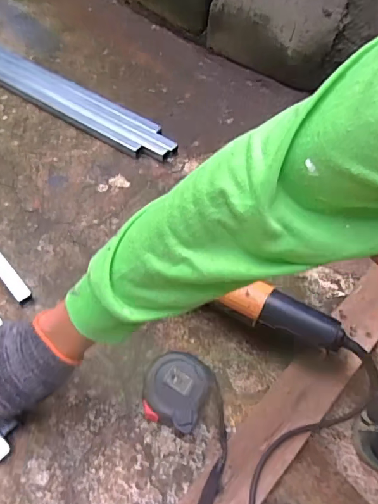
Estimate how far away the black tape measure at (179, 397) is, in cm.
50.2
